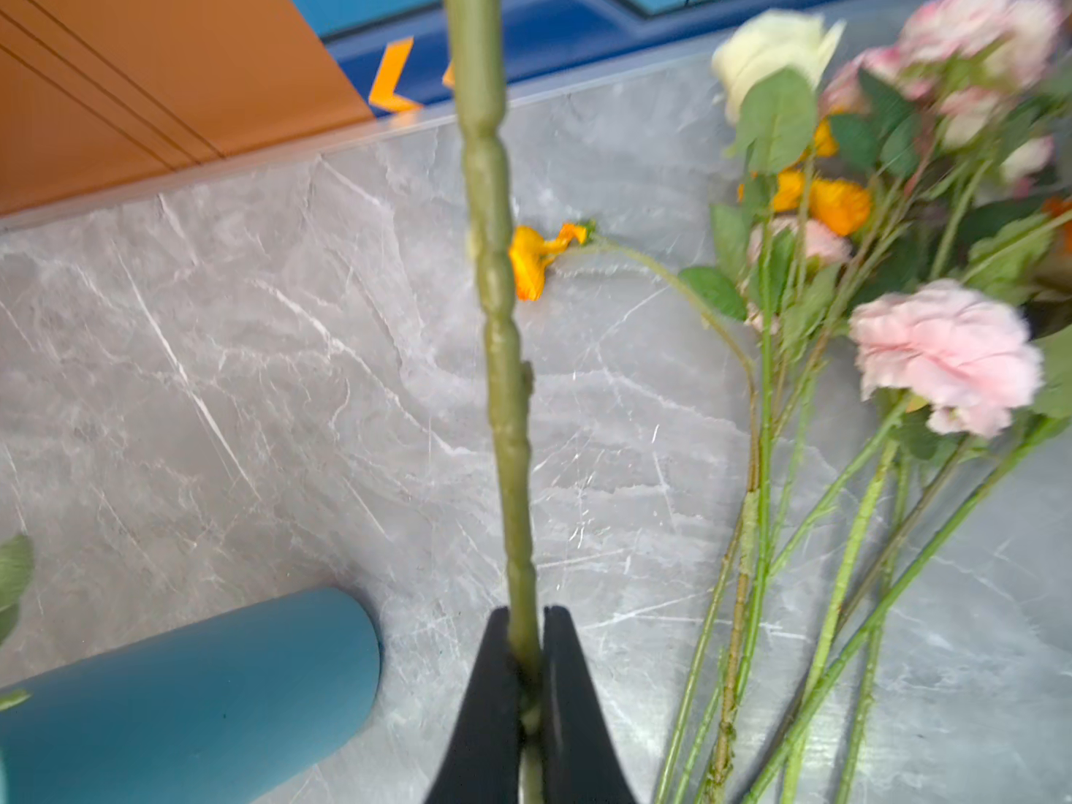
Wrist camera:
Operator: The pink blossom located at [945, 342] — how wide is it in reality?
Robot: 5.4 cm.
Operator: Now find how far the blue vase located at [200, 714] is from the pink blossom located at [945, 342].
Robot: 38.0 cm.
Operator: How far is the pink blossom located at [945, 342] from me, looking through this camera?
Robot: 23.2 cm.
